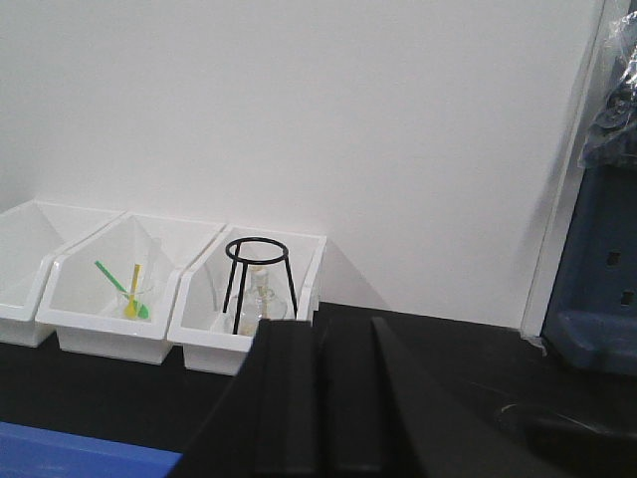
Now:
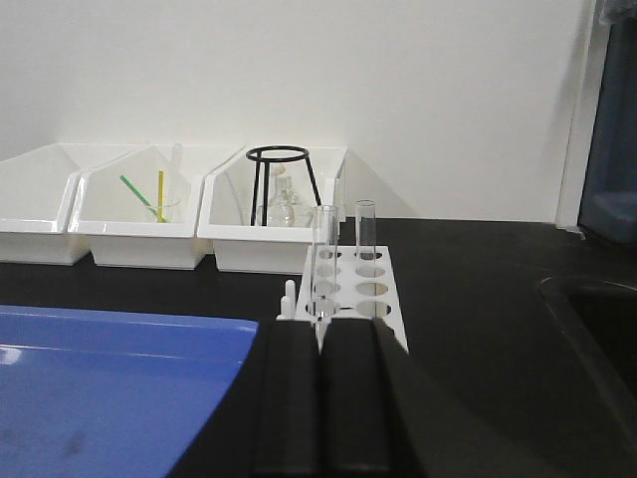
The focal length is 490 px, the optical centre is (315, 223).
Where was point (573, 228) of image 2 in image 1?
[536, 340]
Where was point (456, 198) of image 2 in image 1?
[428, 296]
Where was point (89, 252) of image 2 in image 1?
[55, 333]
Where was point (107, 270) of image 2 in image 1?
[72, 357]
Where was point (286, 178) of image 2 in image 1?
[263, 275]
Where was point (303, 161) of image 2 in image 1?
[282, 263]
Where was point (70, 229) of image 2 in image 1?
[37, 318]
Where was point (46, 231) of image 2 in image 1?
[13, 318]
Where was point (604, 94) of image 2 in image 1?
[576, 220]
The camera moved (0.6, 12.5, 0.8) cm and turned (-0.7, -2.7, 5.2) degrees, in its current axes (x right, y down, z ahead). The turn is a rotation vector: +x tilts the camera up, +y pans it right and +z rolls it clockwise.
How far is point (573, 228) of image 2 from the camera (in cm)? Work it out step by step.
Match in image 1: (536, 340)
Lens distortion: small
Without the rotation = (536, 340) rotated by (0.7, 2.7, -5.2) degrees = (573, 314)
Disparity in y = 314 - 228 = 86 px
Pixels from centre = 314 - 223 = 91 px
Depth = (focal length * move down - pixels from centre * move ahead) / disparity = (490 * 12.5 - 91 * 0.8) / 86 = (6125 - 72.8) / 86 = 6052.2 / 86 = 70.4 cm
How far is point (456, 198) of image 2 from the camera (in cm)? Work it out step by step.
Match in image 1: (428, 296)
Lens distortion: small
Without the rotation = (428, 296) rotated by (0.7, 2.7, -5.2) degrees = (458, 279)
Disparity in y = 279 - 198 = 81 px
Pixels from centre = 279 - 223 = 56 px
Depth = (focal length * move down - pixels from centre * move ahead) / disparity = (490 * 12.5 - 56 * 0.8) / 81 = (6125 - 44.8) / 81 = 6080.2 / 81 = 75.1 cm
